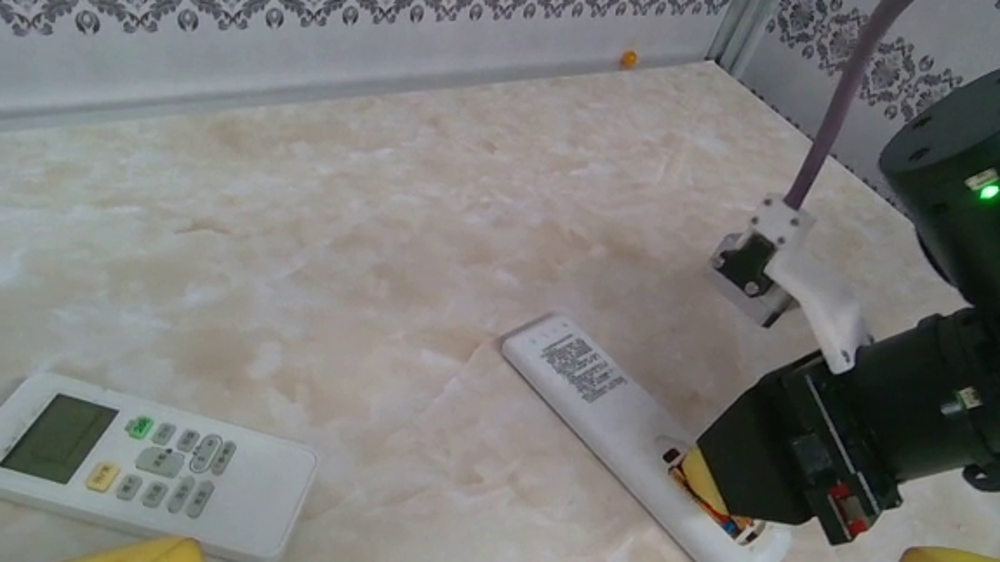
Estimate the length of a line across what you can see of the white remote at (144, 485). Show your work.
True size ≈ 5.6 cm
Edge pixels: (132, 531), (166, 407)
Size in pixels = √((166 - 132)² + (531 - 407)²) = 129 px
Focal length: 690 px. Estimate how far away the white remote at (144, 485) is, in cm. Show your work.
Depth = focal length · true size / size in pixels = 690 · 5.6 / 129 = 30.0 cm
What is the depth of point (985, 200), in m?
0.20
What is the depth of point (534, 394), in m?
0.39
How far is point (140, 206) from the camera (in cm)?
39.7
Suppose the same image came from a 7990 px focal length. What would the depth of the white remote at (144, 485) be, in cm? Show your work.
Depth = focal length · true size / size in pixels = 7990 · 5.6 / 129 = 346.9 cm
